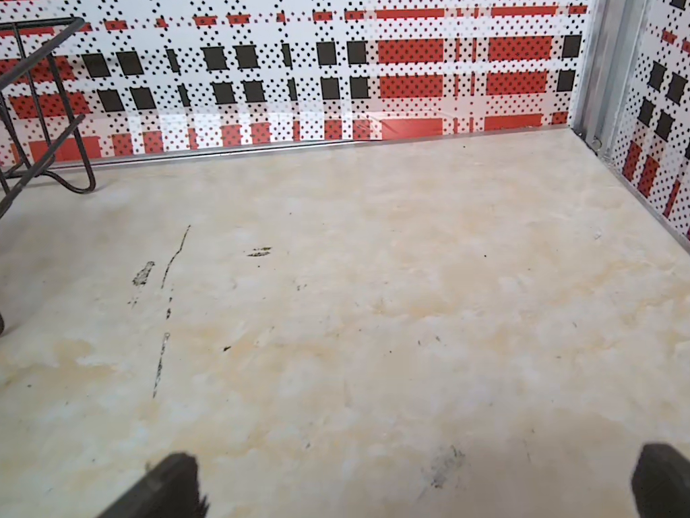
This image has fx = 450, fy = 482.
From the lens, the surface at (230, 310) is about 30cm away.
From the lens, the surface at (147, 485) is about 9cm away.
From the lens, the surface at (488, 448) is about 21cm away.
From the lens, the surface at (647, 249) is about 29cm away.
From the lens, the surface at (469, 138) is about 43cm away.
